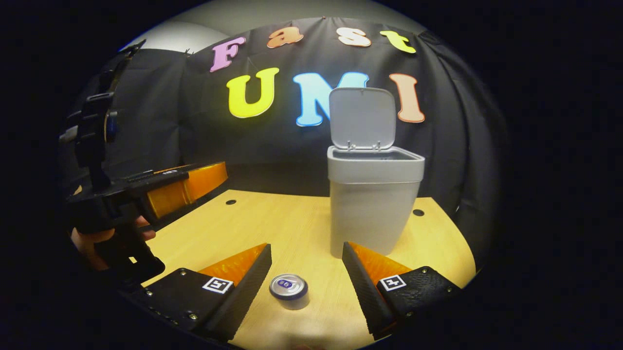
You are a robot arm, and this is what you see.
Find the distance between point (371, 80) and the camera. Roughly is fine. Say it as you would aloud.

Fifty-three centimetres

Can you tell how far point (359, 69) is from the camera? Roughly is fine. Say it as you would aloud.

Fifty-one centimetres

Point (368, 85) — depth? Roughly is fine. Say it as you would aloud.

Fifty-four centimetres

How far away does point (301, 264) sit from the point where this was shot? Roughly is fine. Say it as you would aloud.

Thirty-two centimetres

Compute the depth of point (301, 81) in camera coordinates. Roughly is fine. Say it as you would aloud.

Fifty-seven centimetres

